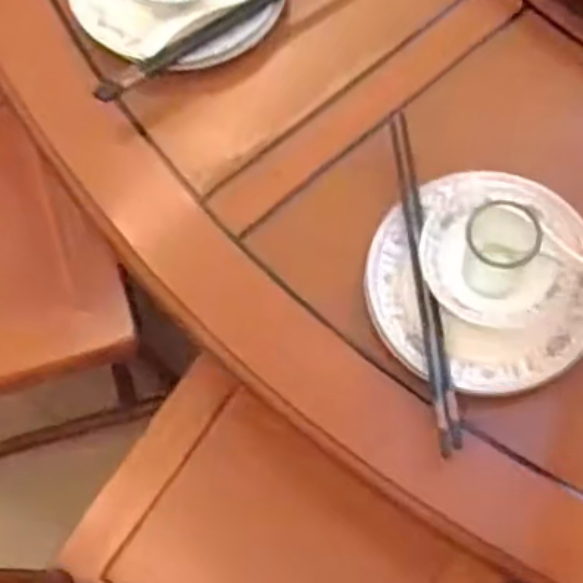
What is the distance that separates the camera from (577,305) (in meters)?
0.606

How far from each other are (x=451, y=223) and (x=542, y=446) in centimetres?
33.8

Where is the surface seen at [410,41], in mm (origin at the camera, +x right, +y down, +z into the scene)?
(100, -205, 716)

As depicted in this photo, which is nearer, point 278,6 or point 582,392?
point 278,6

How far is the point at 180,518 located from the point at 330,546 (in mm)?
168

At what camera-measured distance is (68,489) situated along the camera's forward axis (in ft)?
4.238

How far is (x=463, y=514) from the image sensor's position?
874 millimetres

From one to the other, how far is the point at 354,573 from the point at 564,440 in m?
0.265

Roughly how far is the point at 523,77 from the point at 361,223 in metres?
0.204

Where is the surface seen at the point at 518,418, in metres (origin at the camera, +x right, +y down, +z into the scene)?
(0.237, 0.133, 0.858)

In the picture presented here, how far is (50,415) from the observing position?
1269 mm

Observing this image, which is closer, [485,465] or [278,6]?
[278,6]

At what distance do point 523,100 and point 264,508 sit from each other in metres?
0.504

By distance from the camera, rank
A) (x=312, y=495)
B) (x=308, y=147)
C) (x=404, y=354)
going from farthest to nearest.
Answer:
(x=312, y=495) → (x=308, y=147) → (x=404, y=354)

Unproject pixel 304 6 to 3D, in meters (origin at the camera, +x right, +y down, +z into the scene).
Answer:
(0.013, -0.240, 0.748)

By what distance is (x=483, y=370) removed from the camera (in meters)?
0.600

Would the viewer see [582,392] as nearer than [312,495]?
Yes

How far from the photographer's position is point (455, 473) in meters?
0.890

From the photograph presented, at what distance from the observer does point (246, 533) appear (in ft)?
3.038

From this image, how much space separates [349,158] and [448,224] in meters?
0.121

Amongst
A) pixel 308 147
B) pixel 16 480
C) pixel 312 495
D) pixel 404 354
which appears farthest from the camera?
pixel 16 480

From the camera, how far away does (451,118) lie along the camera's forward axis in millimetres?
746

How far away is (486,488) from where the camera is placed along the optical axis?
2.839 feet
